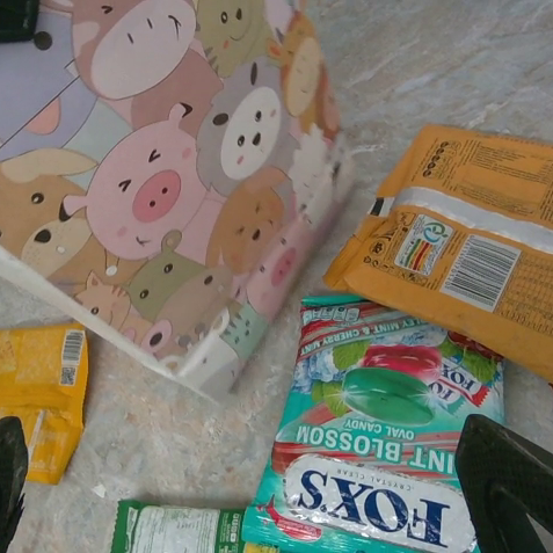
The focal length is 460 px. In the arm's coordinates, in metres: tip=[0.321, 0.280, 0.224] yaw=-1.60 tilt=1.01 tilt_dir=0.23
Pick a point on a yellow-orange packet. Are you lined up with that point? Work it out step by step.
Yellow-orange packet: pixel (477, 242)
Where the gripper would land, going straight down: (369, 492)
Error right in the image ≈ 0.082 m
Error up in the image ≈ 0.130 m
Image right, in the arm's axes = (cos(yaw), sin(yaw)) = (cos(-1.60), sin(-1.60)) = (-0.029, -1.000)
Image up, in the arm's axes = (-sin(yaw), cos(yaw)) = (1.000, -0.029)
Move = error right × image right + error up × image up = 0.082 × (-0.029, -1.000) + 0.130 × (1.000, -0.029) = (0.128, -0.086) m
New position = tip + move = (0.321, 0.280) + (0.128, -0.086) = (0.449, 0.194) m
Distance to move = √(0.128² + (-0.086)²) = 0.154 m
Lined up (within 0.02 m)? 0.154 ≥ 0.02, so no
